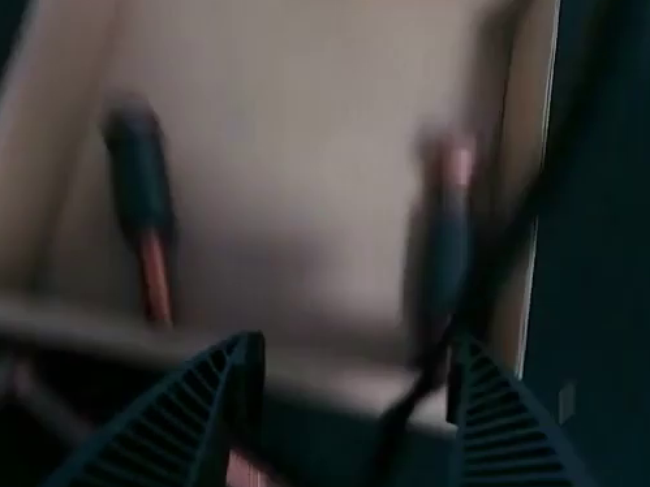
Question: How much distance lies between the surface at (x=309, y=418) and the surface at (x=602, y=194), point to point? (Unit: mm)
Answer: 139mm.

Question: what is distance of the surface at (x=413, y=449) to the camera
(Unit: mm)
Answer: 199mm.

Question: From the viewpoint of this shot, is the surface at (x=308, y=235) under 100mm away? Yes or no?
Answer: No.

